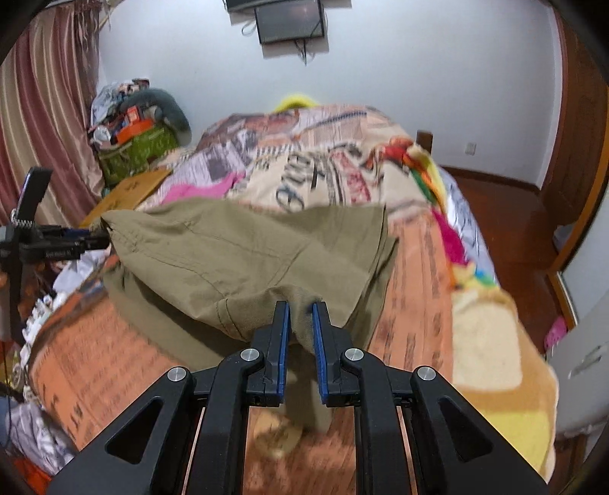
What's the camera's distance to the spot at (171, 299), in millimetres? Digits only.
154
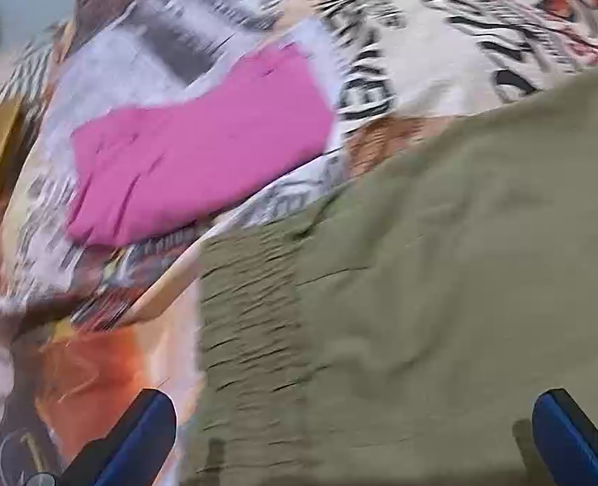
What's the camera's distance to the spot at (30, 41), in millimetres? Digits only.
741
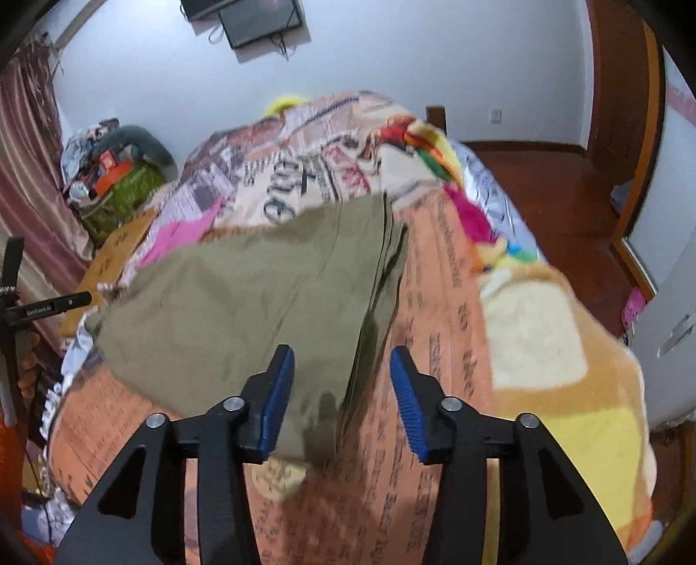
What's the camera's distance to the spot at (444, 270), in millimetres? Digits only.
258
